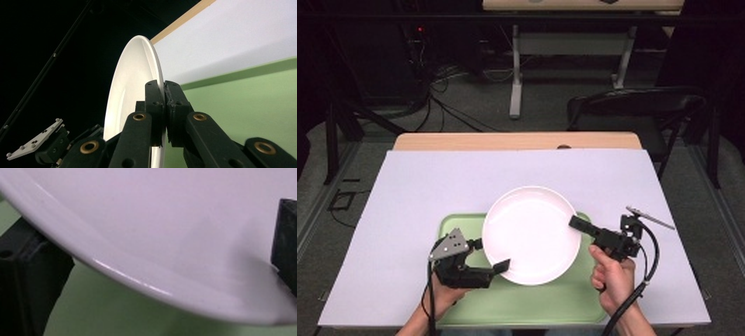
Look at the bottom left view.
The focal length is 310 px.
### Tell me how far into the scene the point at (190, 252) sits, measured from the camera.
0.102 meters

### Please tell me the depth of the point at (155, 250) as seen from the camera.
0.099 meters

### What margin of depth does the point at (248, 170) have over the point at (276, 275)?
0.048 meters

### Relative to the point at (60, 199), how far back does the plate at (151, 168) sit?
0.029 meters

